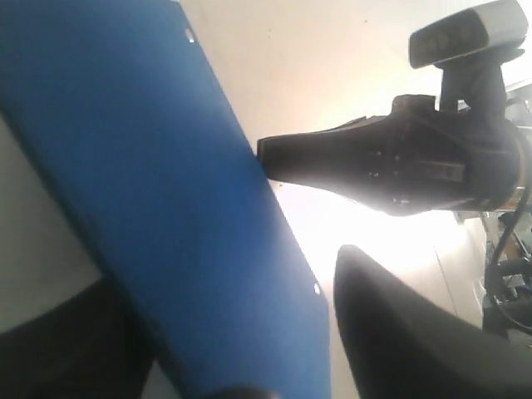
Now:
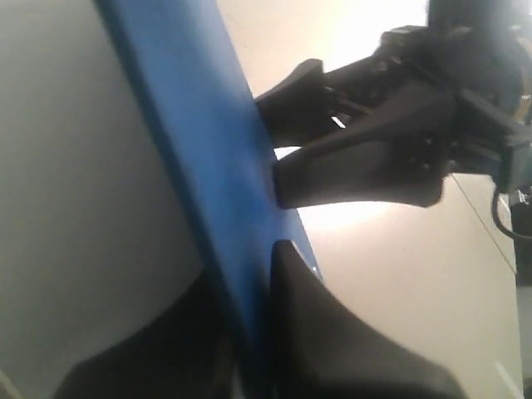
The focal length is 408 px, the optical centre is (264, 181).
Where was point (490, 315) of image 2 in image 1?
out of view
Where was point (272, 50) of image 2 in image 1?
[313, 103]
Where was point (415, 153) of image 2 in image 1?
moved
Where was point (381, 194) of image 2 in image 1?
moved
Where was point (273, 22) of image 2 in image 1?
[319, 78]
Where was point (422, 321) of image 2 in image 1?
out of view
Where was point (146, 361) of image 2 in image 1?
on the gripper
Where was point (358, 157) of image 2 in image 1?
moved
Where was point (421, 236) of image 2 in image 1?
hidden
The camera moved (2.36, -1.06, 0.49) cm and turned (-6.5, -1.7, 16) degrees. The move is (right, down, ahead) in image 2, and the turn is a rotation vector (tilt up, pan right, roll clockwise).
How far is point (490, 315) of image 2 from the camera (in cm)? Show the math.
Match in image 1: out of view, so can't triangulate
Depth by eye ~ 54.3 cm
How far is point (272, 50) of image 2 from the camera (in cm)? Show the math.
Match in image 1: (313, 103)
Lens distortion: small
Without the rotation = (313, 103) rotated by (6.5, 1.7, -16) degrees = (296, 41)
Shift in x = 296 - 272 = 24 px
Pixels from centre = 296 - 264 = 32 px
Depth = (focal length * move right - pixels from centre * move ahead) / shift = (408 * 2.36 - 32 * 0.49) / 24 = (962.88 - 15.68) / 24 = 947.2 / 24 = 39.5 cm
